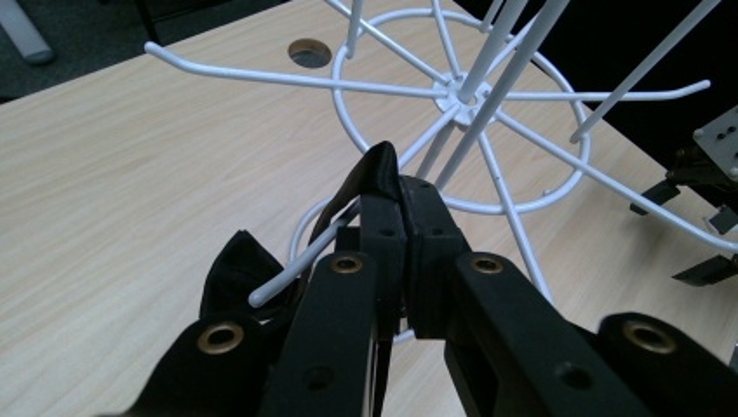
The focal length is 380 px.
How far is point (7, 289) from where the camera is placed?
10.22 inches

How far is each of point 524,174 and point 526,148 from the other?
0.127 feet

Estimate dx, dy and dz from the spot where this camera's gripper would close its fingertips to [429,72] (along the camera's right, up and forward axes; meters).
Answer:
(0.014, 0.056, 0.038)

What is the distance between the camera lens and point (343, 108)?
13.1cm

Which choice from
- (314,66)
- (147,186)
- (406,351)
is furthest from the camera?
(314,66)

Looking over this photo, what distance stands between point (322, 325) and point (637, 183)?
50.2 centimetres

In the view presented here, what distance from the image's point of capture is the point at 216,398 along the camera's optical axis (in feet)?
0.165

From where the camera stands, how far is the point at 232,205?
323 mm

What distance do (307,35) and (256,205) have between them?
23.5cm

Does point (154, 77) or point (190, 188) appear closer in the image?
point (190, 188)

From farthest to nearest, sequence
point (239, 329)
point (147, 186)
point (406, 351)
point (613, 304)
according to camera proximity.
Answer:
point (613, 304) > point (147, 186) > point (406, 351) > point (239, 329)

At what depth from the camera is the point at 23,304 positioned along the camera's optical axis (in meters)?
0.257

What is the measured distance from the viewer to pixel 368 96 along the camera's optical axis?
16.44 inches

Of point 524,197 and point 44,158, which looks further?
point 524,197

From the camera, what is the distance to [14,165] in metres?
0.301

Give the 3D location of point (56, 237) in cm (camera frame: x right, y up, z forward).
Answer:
(-23.5, -2.1, 28.2)

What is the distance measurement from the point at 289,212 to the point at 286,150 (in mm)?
68

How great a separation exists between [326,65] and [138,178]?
0.229m

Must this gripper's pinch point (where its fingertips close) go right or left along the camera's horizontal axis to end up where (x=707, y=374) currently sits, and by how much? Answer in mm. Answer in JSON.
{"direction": "right", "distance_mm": 38}

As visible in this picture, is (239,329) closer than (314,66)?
Yes

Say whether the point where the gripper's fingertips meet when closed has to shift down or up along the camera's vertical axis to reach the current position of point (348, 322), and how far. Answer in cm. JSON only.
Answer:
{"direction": "down", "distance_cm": 1.7}

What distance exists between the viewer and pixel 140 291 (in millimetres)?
276

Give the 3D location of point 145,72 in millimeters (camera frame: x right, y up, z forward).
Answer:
(-222, 136, 372)

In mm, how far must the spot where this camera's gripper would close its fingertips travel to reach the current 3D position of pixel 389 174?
16

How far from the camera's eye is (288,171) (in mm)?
351

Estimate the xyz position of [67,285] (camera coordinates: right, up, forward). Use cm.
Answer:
(-21.6, -5.5, 26.8)

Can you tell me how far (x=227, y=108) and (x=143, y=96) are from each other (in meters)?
0.077
